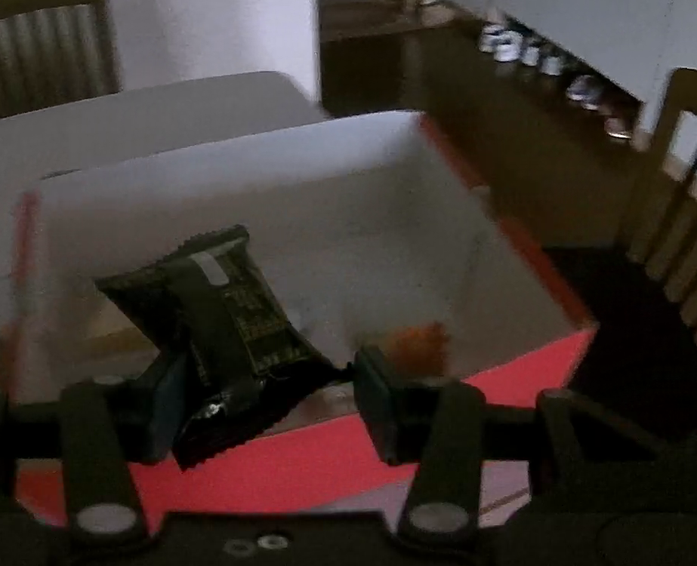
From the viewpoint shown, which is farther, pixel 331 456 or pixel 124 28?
pixel 124 28

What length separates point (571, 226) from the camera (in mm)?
1620

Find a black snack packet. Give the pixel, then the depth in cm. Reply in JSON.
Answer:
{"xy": [227, 315], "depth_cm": 14.0}

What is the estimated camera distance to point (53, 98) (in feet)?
3.74

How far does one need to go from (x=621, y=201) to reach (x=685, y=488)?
6.163 feet

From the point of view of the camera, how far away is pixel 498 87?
219.8 cm

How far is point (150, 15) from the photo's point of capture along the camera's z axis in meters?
1.15

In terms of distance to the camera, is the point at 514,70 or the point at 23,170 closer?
the point at 23,170

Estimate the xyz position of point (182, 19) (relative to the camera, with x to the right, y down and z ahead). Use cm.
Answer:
(-38.5, -62.2, 118.7)

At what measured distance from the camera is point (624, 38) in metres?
1.73

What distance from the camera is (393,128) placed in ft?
1.25

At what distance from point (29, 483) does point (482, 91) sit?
2.26 metres

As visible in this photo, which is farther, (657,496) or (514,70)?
(514,70)

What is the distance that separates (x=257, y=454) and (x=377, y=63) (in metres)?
2.33

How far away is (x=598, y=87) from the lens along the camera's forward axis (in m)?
2.04

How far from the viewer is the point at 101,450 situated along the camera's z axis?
0.07 m

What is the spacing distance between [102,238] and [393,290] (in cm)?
20.9

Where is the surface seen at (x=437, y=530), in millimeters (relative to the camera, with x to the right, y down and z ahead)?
(11, 28, 59)
